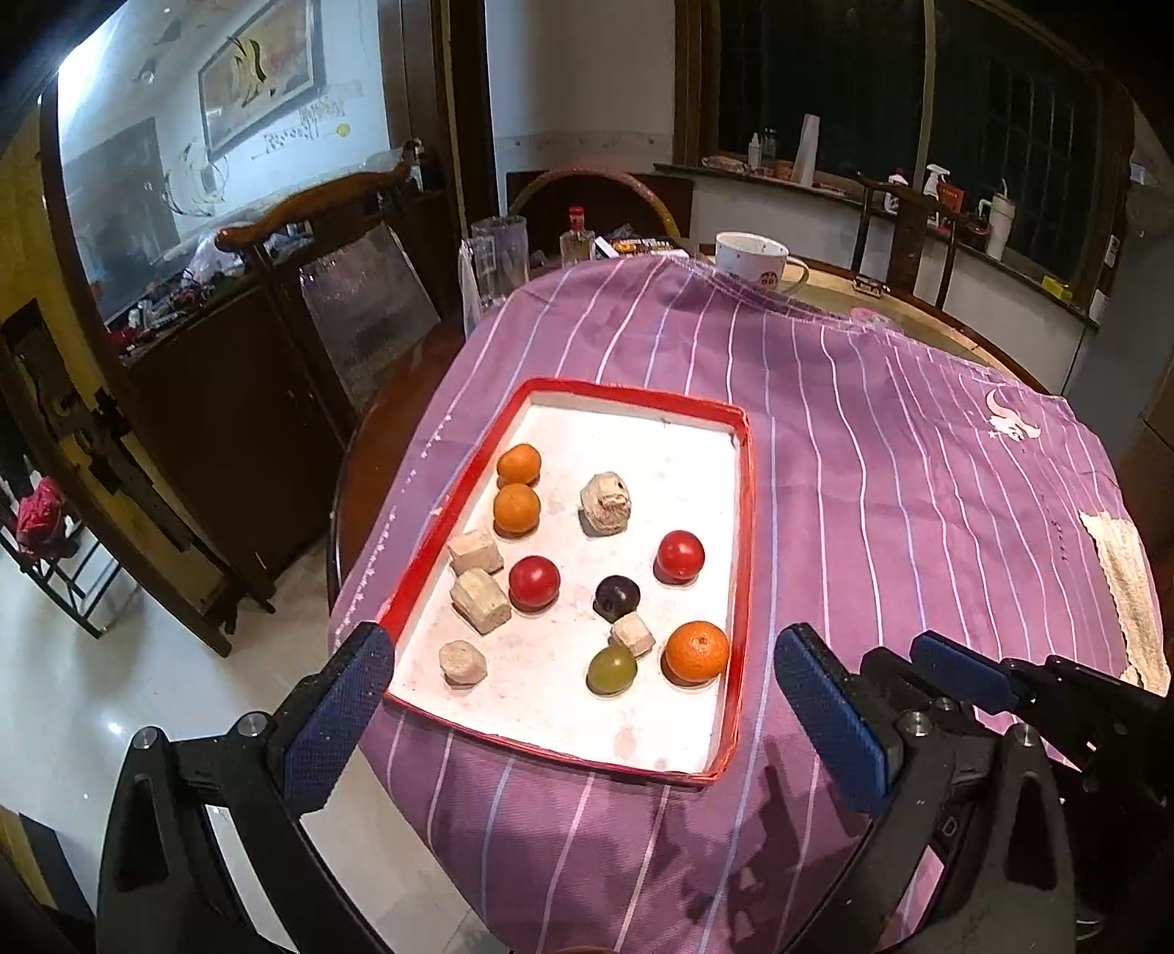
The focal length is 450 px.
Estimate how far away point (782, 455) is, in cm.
36.4
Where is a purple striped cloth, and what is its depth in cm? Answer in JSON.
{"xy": [881, 514], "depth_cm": 32.1}
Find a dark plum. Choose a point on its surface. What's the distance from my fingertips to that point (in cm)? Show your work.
Where the fingertips would meet: pixel (583, 611), depth: about 13.1 cm
Dark plum: pixel (617, 595), depth: about 26.2 cm
Forward = object depth - fingertip depth = 26.2 - 13.1 = 13.1 cm
Right of the fingertips: about 2.0 cm
Down from the fingertips: about 2.5 cm
Straight-line distance = sqrt(forward^2 + right^2 + down^2) = sqrt(13.1^2 + 2.0^2 + 2.5^2) = 13.5 cm
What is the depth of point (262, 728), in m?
0.059
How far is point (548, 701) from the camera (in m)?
0.238
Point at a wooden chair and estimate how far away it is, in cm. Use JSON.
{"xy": [331, 221], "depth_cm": 54.9}
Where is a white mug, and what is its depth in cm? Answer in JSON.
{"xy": [750, 257], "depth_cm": 49.2}
